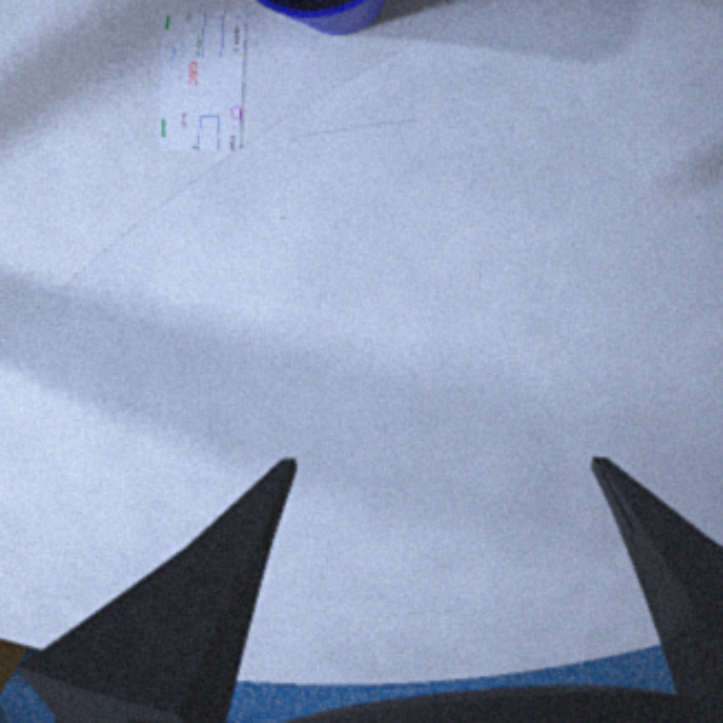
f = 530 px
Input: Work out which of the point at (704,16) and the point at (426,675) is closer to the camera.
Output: The point at (704,16).
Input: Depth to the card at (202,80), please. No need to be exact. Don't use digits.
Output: Two hundred seventy-seven millimetres.
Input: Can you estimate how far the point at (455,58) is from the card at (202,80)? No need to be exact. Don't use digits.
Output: One hundred forty-nine millimetres.
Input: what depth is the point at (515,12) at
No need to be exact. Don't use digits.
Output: Two hundred fifty millimetres.
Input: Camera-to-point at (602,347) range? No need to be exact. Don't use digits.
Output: Three hundred twenty-seven millimetres.
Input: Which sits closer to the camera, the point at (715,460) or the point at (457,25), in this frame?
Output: The point at (457,25).
